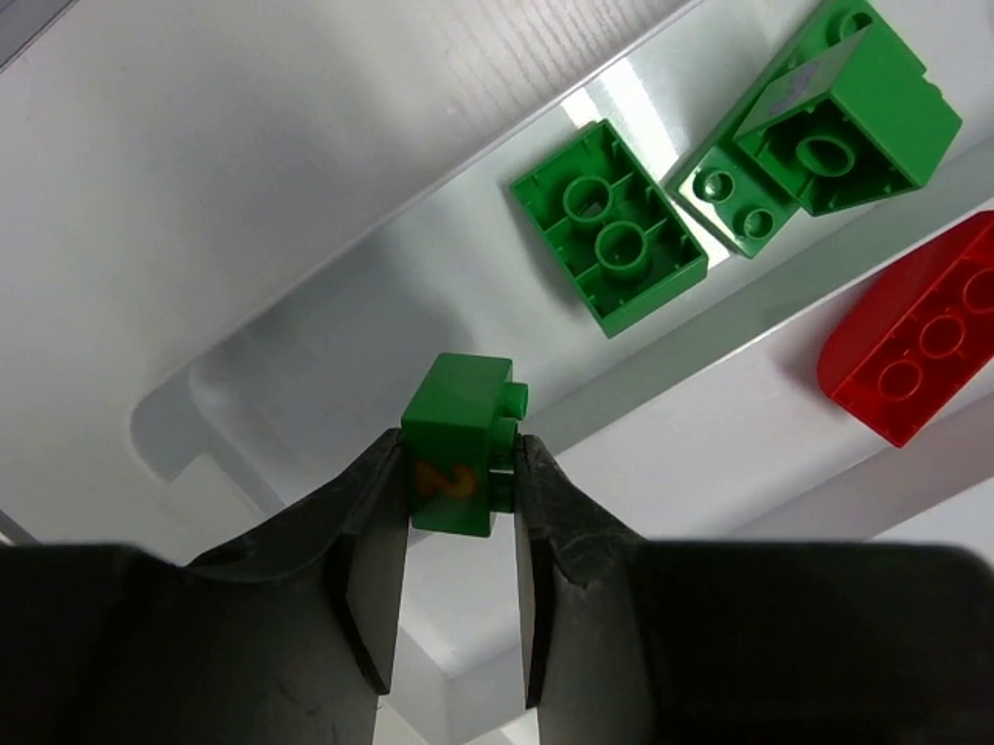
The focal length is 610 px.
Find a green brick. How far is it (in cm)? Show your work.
Pixel: (609, 225)
Edge pixels: (561, 149), (662, 304)
Size in pixels = √((662 − 561)² + (304 − 149)²) = 185 px
Physical size ≈ 5.1 cm
Depth = focal length × physical size / size in pixels = 610 × 5.1 / 185 = 16.8 cm
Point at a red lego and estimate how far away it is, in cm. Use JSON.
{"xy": [917, 337], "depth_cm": 17.1}
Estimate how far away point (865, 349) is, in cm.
17.1
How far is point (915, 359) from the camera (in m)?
0.17
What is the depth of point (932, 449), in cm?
19.8
